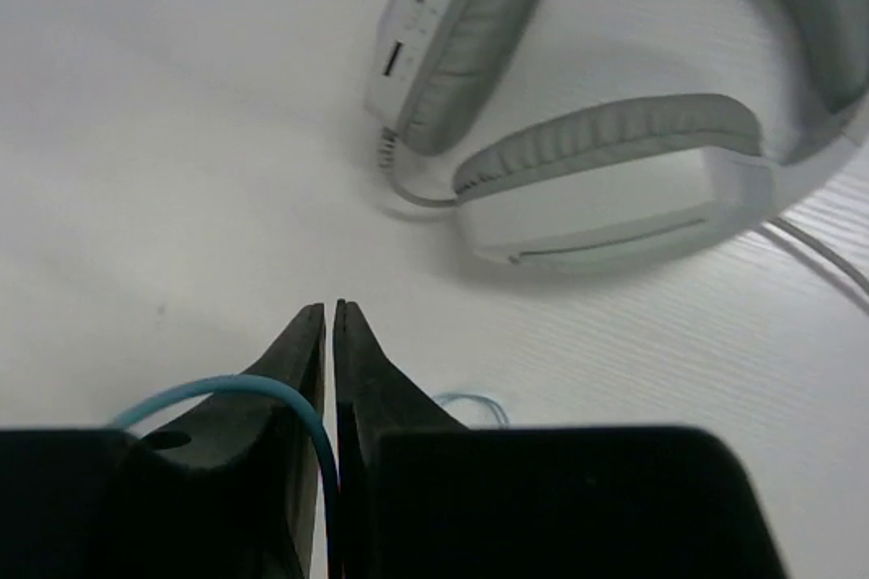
### What lateral offset separates the headphones located at (x=647, y=179) from the gripper's fingertips? Measure in cm.
10.5 cm right.

### how far in front of the tool tip is the headphones located at (x=647, y=179), along the approach
Measure in cm.
7.0 cm.

